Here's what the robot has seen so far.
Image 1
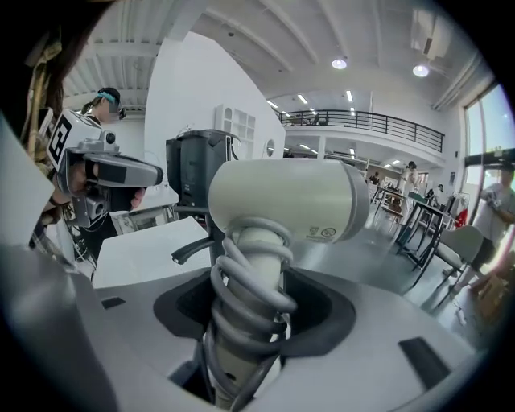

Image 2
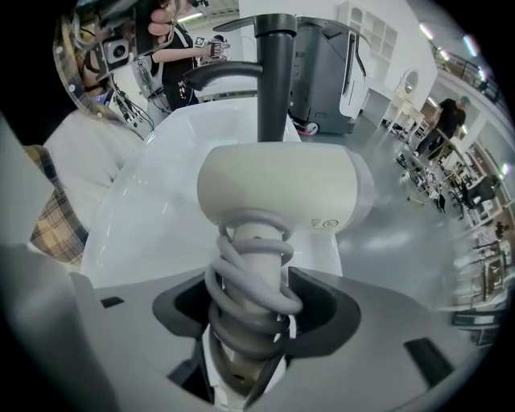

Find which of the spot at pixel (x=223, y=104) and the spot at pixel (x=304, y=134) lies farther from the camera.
the spot at pixel (x=304, y=134)

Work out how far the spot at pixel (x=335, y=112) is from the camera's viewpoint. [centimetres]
78 centimetres

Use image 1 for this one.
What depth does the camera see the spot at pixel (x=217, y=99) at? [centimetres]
183 centimetres

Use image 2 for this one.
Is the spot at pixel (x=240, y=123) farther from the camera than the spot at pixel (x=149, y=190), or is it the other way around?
the spot at pixel (x=240, y=123)

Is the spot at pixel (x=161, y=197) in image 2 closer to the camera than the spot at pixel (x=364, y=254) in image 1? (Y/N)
Y

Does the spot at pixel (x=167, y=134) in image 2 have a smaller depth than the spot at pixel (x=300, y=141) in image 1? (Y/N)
Y

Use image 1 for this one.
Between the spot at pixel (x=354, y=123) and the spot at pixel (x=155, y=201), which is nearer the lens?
the spot at pixel (x=155, y=201)

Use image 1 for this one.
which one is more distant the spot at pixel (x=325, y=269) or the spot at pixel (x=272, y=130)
the spot at pixel (x=272, y=130)

